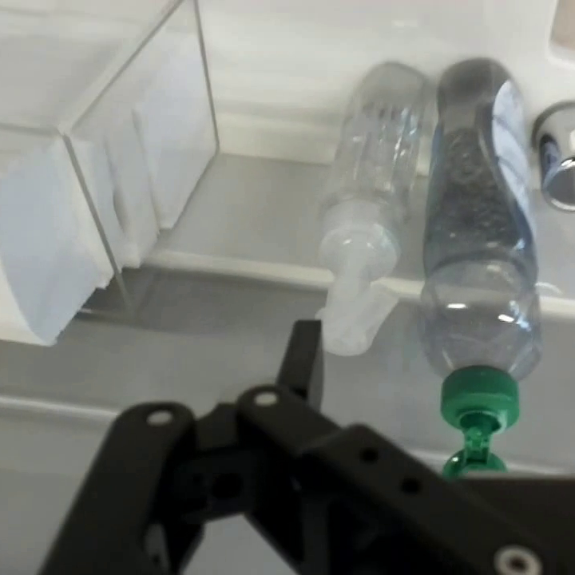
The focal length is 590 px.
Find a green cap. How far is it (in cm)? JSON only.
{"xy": [481, 388], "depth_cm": 22.1}
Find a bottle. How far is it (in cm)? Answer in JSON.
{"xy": [481, 298], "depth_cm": 23.5}
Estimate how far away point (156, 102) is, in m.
0.315
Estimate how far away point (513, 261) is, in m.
0.243
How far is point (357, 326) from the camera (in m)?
0.251
